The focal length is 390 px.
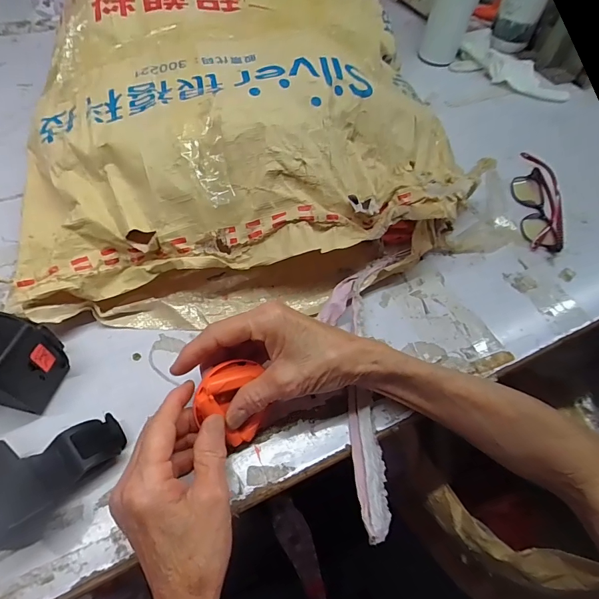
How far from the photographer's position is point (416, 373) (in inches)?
11.43

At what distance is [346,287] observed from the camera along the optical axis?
37.3 centimetres

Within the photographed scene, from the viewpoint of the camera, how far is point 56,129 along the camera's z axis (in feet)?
1.159

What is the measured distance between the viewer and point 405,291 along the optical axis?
405mm

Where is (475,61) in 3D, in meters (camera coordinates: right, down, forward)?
(0.312, -0.422, 0.691)

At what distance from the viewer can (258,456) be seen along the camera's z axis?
305 mm

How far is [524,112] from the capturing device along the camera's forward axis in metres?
0.790

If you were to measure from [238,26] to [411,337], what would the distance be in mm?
362

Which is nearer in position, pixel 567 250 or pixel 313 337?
pixel 313 337

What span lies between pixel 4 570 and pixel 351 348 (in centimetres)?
27.1

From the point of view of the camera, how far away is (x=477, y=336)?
0.377 meters

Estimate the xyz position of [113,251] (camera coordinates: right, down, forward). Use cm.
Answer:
(-16.5, -4.3, 34.5)

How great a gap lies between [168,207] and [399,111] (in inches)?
9.93

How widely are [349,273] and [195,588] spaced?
0.290 meters

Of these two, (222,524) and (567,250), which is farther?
(567,250)

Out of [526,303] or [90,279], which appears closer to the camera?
[90,279]

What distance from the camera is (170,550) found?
0.222 m

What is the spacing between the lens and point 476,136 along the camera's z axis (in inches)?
25.16

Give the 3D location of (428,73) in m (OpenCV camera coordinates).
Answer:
(0.232, -0.405, 0.699)

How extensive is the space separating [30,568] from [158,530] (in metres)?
0.112

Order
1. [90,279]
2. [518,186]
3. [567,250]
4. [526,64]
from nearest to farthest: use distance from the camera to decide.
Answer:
[90,279], [567,250], [518,186], [526,64]

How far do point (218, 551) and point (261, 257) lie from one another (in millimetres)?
221

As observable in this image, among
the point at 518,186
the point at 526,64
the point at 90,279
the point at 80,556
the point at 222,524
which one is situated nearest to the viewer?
the point at 222,524
